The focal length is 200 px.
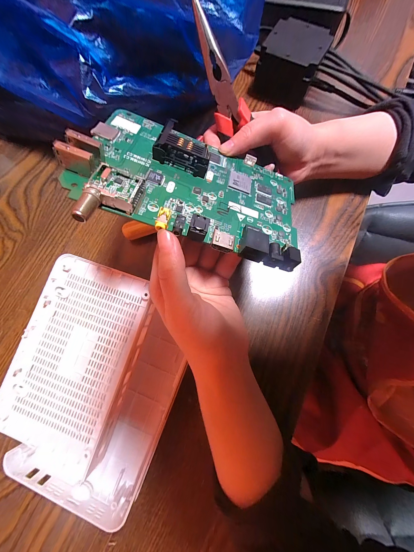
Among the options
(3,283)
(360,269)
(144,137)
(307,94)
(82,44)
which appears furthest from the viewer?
(360,269)

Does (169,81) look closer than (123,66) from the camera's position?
No

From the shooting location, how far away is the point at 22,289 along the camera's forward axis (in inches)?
9.31

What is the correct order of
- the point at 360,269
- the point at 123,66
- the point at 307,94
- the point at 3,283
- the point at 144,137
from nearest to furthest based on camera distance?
the point at 144,137 → the point at 123,66 → the point at 3,283 → the point at 307,94 → the point at 360,269

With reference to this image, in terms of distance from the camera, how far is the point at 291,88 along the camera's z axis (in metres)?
0.27

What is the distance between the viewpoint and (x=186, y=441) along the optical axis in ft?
0.72

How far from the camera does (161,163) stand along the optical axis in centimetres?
14.9

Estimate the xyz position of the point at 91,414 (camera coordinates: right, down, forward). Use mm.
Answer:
(-108, 130, 187)

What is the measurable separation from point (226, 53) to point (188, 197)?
0.656 ft

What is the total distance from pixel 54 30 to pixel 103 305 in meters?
0.25

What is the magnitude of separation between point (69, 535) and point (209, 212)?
0.31 m

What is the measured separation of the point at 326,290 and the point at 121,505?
0.933ft

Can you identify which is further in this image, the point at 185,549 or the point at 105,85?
the point at 105,85

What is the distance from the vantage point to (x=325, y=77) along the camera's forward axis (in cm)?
25.7

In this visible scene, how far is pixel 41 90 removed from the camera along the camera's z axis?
216 mm

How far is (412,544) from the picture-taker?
32.3 cm

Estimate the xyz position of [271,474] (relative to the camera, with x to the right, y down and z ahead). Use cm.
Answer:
(4.4, 13.4, 13.5)

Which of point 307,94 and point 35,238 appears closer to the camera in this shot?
point 35,238

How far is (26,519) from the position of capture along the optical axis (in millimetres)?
180

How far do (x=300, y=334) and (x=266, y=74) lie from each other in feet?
1.12

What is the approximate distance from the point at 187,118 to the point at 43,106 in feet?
0.54

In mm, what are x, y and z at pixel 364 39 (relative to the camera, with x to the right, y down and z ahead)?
(246, -369, 312)

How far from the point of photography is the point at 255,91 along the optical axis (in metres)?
0.30
